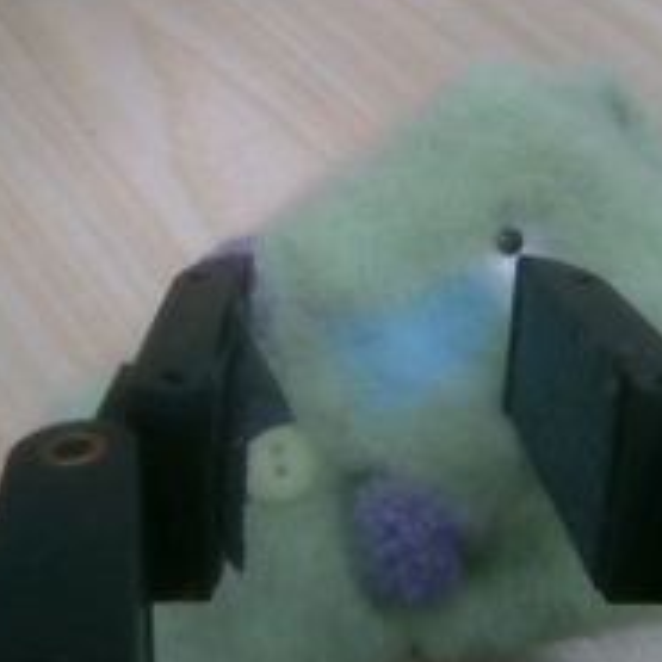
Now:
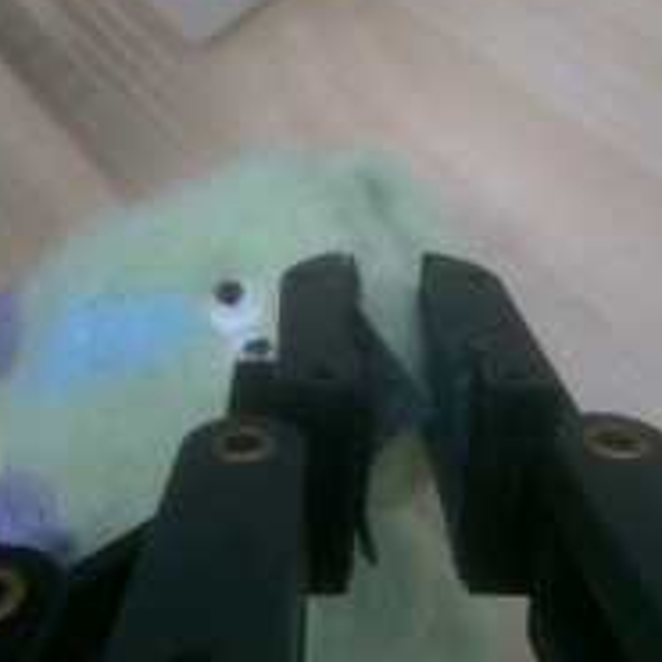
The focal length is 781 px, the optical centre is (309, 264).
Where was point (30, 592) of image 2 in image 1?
on the gripper
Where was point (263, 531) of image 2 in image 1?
on the gripper
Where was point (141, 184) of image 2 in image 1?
out of view
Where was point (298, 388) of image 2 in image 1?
on the gripper
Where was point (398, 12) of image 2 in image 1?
out of view
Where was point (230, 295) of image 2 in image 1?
moved
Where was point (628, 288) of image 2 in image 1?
out of view
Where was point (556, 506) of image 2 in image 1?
on the gripper
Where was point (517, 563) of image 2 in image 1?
on the gripper
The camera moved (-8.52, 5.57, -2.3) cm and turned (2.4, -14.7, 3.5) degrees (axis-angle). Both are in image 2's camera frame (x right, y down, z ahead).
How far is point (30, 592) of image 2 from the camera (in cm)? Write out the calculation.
Match in image 1: it moves with the camera, so can't triangulate
Estimated depth ≈ 5.5 cm
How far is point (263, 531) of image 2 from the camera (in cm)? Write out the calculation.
Match in image 1: it moves with the camera, so can't triangulate
Estimated depth ≈ 5.8 cm
